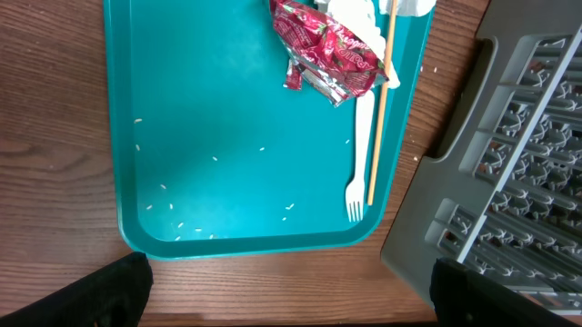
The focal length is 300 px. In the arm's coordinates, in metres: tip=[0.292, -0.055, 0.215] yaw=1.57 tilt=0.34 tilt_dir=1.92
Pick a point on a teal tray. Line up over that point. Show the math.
Teal tray: at (196, 54)
Going straight down, the gripper lands at: (221, 127)
Gap right in the picture ≈ -0.017 m
Gap up in the picture ≈ 0.068 m
Picture right, in the arm's axes = (cos(yaw), sin(yaw)) = (cos(1.57), sin(1.57)) = (0.001, 1.000)
Picture up, in the arm's axes = (-sin(yaw), cos(yaw)) = (-1.000, 0.001)
Move = gap right × picture right + gap up × picture up = -0.017 × (0.001, 1.000) + 0.068 × (-1.000, 0.001) = (-0.068, -0.017) m
Goal = tip + move = (0.292, -0.055) + (-0.068, -0.017) = (0.224, -0.072) m
Length of the move = √((-0.068)² + (-0.017)²) = 0.070 m
Already lined up (within 0.02 m)? 0.070 ≥ 0.02, so no
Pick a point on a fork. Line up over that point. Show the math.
Fork: at (352, 190)
Going straight down, the gripper lands at: (221, 127)
Gap right in the picture ≈ 0.150 m
Gap up in the picture ≈ -0.086 m
Picture right, in the arm's axes = (cos(yaw), sin(yaw)) = (cos(1.57), sin(1.57)) = (0.001, 1.000)
Picture up, in the arm's axes = (-sin(yaw), cos(yaw)) = (-1.000, 0.001)
Move = gap right × picture right + gap up × picture up = 0.150 × (0.001, 1.000) + (-0.086) × (-1.000, 0.001) = (0.086, 0.150) m
Goal = tip + move = (0.292, -0.055) + (0.086, 0.150) = (0.378, 0.095) m
Length of the move = √(0.086² + 0.150²) = 0.173 m
Already lined up (within 0.02 m)? 0.173 ≥ 0.02, so no
